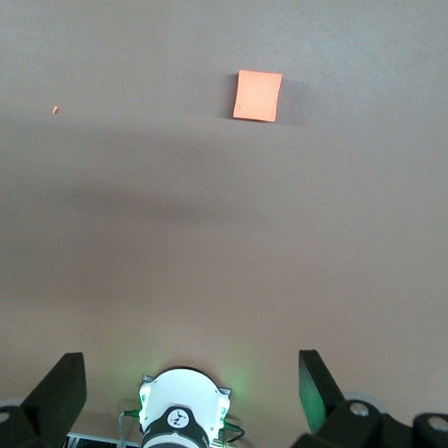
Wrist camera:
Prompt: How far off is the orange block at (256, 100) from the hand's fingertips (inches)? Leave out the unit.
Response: 17.5

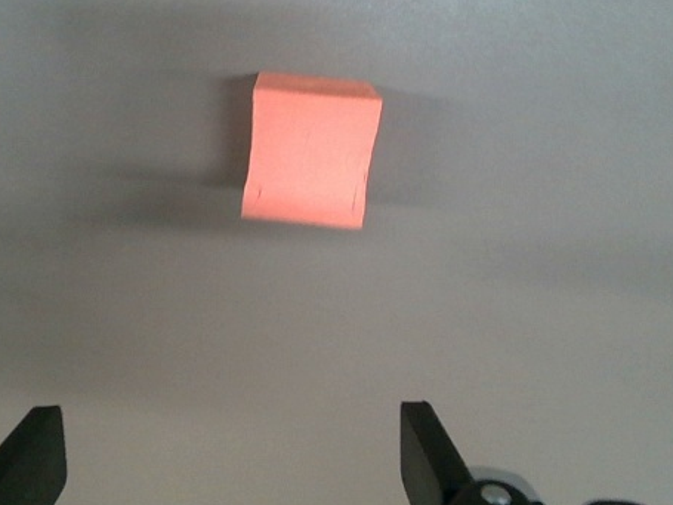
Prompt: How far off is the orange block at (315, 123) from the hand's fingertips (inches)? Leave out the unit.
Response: 6.1

